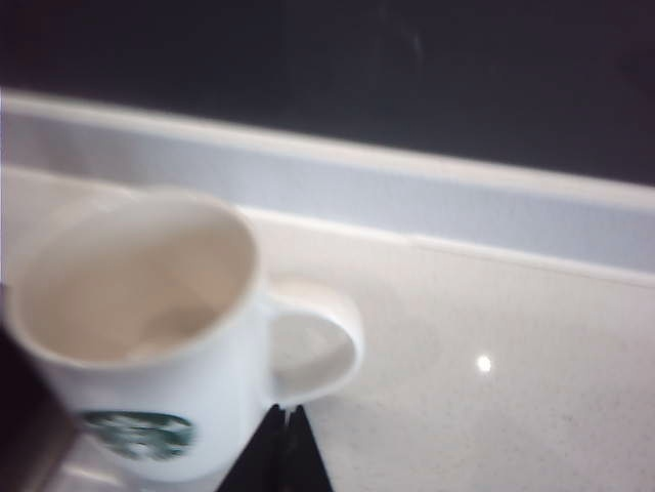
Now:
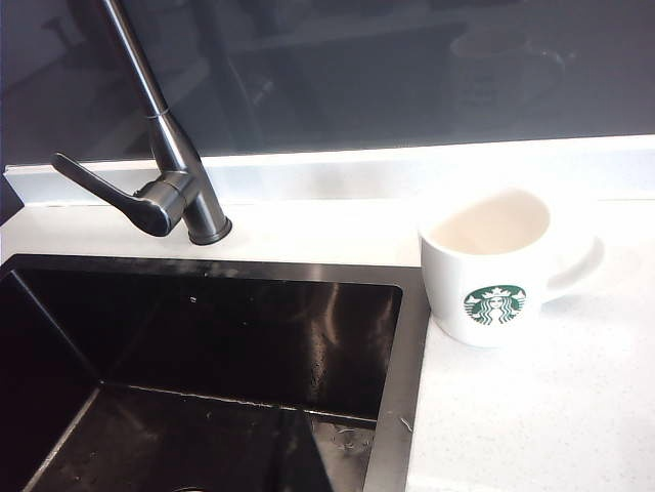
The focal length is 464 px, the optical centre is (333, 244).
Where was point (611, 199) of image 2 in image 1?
[434, 244]
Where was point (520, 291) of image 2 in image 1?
[172, 420]
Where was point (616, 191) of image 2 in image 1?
[443, 233]
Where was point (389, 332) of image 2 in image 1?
hidden
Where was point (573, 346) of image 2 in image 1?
out of view
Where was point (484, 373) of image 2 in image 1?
out of view
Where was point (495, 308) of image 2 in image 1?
[133, 441]
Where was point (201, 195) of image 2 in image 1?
out of view
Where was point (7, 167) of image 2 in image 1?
out of view
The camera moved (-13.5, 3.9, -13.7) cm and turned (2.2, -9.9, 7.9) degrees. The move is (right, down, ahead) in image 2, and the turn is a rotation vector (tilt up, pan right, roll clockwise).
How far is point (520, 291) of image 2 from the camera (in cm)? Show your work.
In image 1: (172, 420)
Lens distortion: small
Corrected for the turn = (172, 420) rotated by (-2.2, 9.9, -7.9) degrees = (281, 448)
Disparity in x = 281 - 520 = -239 px
Pixels from centre = 281 - 333 = -52 px
Depth = (focal length * move right - pixels from centre * move ahead) / disparity = (464 * (-13.5) - (-52) * (-13.7)) / (-239) = (-6264 - 712.4) / (-239) = -6976.4 / (-239) = 29.2 cm
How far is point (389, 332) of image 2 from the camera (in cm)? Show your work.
In image 1: hidden, so can't triangulate
Depth ≈ 42.9 cm
